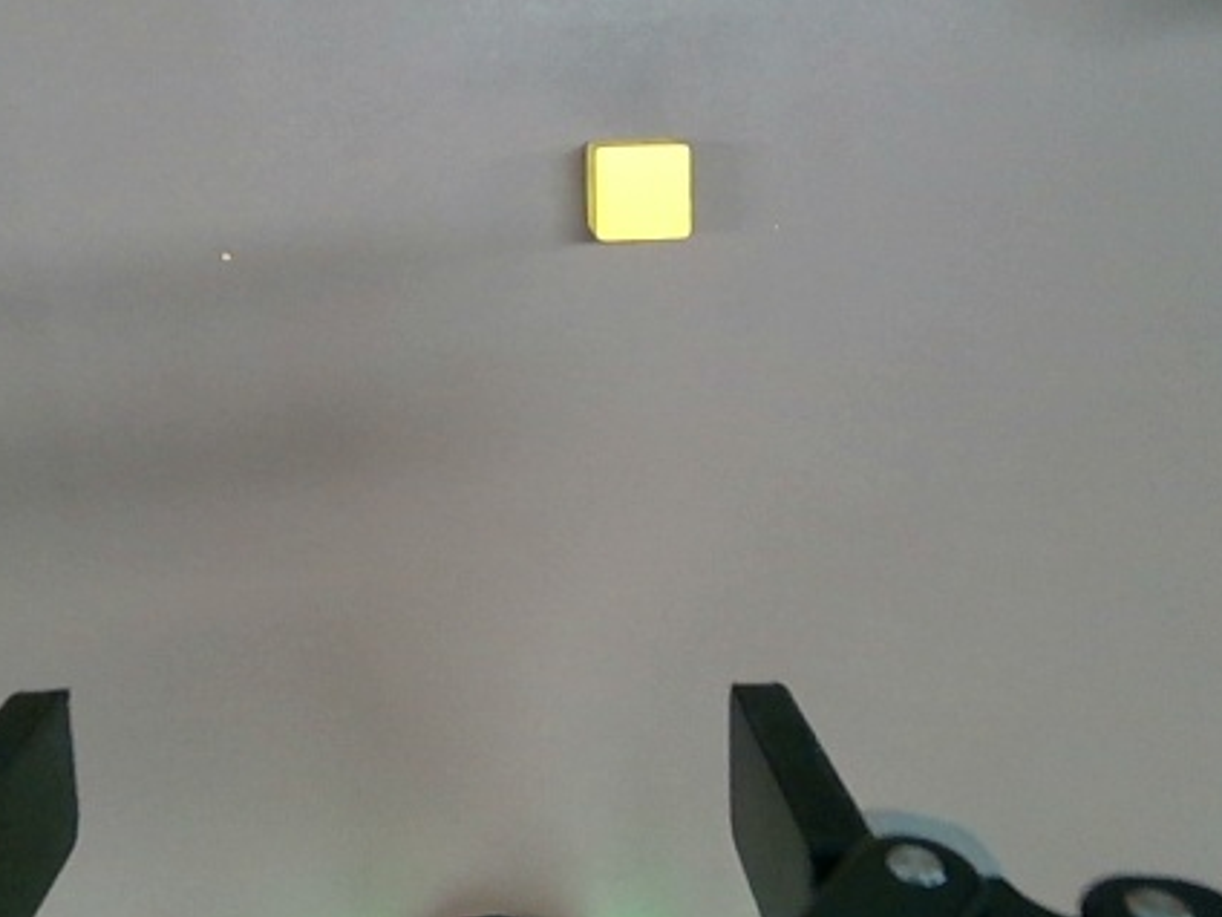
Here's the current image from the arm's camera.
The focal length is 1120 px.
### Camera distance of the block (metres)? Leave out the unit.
0.580

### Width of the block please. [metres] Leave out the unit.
0.052

